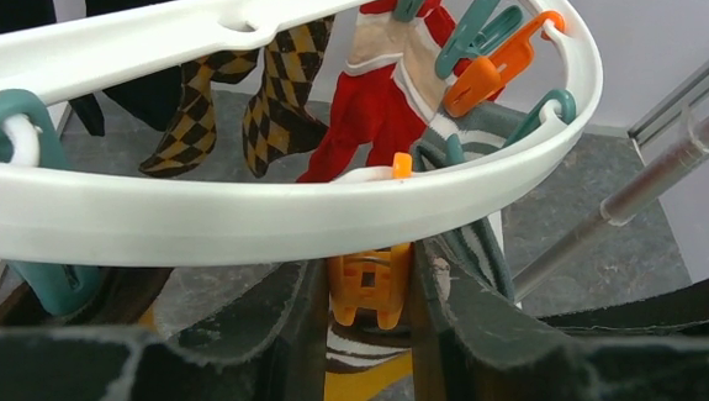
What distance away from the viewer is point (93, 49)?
4.64 inches

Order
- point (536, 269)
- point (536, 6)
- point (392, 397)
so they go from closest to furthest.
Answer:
point (536, 6) < point (536, 269) < point (392, 397)

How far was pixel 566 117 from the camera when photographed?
0.561 ft

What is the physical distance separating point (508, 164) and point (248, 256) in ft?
0.24

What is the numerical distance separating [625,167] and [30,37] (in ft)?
2.80

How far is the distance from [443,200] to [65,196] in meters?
0.08

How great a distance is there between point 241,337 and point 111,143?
60.3cm

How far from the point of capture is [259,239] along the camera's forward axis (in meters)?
0.11

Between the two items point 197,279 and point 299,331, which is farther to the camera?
point 197,279

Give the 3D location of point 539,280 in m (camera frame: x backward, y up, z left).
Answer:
(-0.521, -0.078, -0.182)

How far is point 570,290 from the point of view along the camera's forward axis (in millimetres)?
675

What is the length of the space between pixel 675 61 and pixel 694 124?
49.8cm

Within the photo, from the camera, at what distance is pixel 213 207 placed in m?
0.10

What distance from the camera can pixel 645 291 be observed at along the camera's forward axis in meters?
0.70

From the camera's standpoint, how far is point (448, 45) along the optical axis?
0.27 metres

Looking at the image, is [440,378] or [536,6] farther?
[536,6]

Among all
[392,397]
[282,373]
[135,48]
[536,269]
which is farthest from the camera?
[392,397]

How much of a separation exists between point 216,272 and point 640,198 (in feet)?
1.35

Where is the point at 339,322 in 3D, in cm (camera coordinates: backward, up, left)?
(-14.7, -3.3, 0.4)

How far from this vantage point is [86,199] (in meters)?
0.09

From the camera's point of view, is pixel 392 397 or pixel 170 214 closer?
pixel 170 214

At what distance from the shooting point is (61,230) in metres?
0.10

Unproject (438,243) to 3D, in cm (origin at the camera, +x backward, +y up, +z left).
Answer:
(-12.3, -1.0, -1.9)
